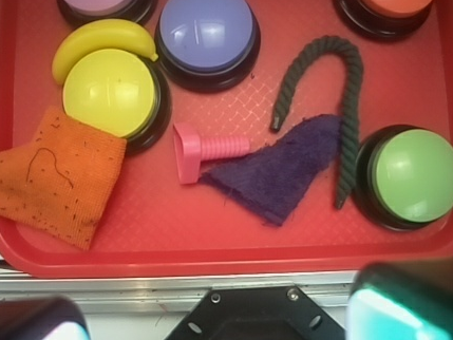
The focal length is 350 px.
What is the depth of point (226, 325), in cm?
26.1
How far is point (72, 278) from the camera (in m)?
0.282
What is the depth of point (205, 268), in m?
0.280
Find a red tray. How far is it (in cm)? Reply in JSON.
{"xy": [164, 226], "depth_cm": 28.5}
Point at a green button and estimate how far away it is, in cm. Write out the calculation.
Pixel: (417, 165)
Edges: (418, 129), (418, 222)
Apparent size = 222 - 129 = 93 px
True size ≈ 7.1 cm
Distance = focal length · true size / apparent size = 350 · 7.1 / 93 = 26.7 cm
